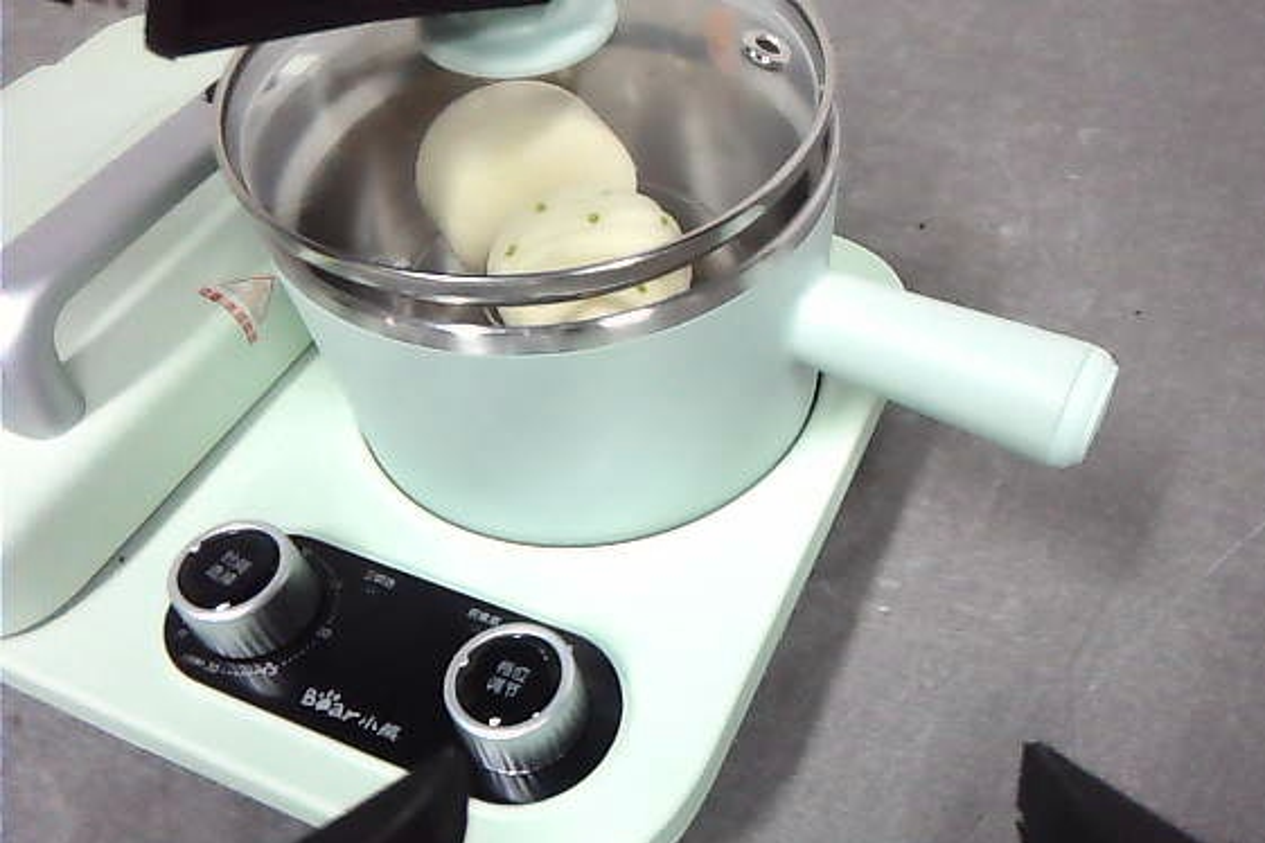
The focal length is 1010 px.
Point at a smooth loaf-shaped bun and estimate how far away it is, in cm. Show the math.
Location: (508, 145)
Endpoints: (424, 207), (596, 117)
Span in pixels = √((596 - 424)² + (207 - 117)²) = 194 px
Actual span ≈ 5.9 cm
Distance = focal length × actual span / span in pixels = 1010 × 5.9 / 194 = 30.7 cm
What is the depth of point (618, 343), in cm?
23.8
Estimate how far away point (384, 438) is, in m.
0.291
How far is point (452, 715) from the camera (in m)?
0.250
